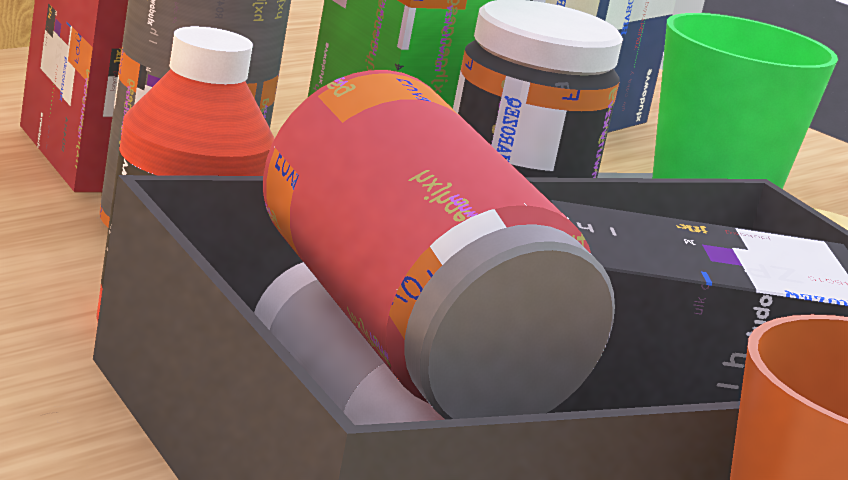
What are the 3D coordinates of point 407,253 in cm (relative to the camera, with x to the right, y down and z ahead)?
(-0.5, 0.4, 61.3)

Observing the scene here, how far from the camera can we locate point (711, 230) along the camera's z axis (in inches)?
30.32

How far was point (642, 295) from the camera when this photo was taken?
28.13 inches

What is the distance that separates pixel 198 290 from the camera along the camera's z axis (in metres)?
0.658

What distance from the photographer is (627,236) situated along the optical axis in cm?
74.5

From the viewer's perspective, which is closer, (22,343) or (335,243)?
(335,243)

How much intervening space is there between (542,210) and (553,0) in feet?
1.667

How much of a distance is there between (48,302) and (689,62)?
36.2 centimetres

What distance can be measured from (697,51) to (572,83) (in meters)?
0.165

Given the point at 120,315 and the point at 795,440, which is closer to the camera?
the point at 795,440

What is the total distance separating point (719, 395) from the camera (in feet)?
2.401

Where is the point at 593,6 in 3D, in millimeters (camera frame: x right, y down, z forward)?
(94, -129, 1096)

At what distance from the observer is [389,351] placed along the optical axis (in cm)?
62.1

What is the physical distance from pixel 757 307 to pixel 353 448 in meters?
0.212

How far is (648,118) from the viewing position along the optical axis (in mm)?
1203

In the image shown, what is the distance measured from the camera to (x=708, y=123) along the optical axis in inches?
39.02

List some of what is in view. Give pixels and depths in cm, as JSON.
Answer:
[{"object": "cup", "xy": [736, 98], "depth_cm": 98.0}]

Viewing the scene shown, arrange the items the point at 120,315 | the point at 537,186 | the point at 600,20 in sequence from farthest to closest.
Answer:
the point at 600,20, the point at 537,186, the point at 120,315
